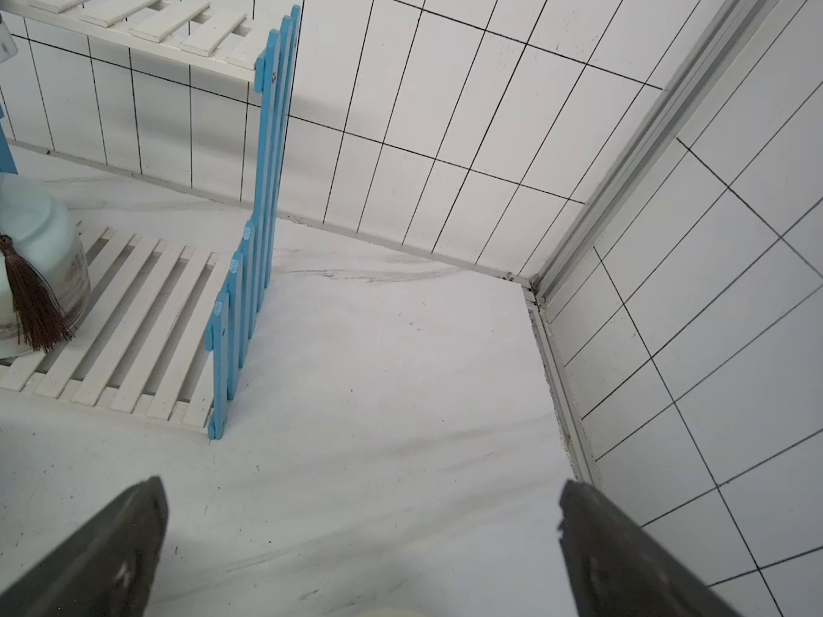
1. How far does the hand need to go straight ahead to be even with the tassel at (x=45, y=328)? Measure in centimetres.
about 21.7 cm
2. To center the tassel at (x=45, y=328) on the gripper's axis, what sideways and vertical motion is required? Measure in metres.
left 0.262 m; down 0.101 m
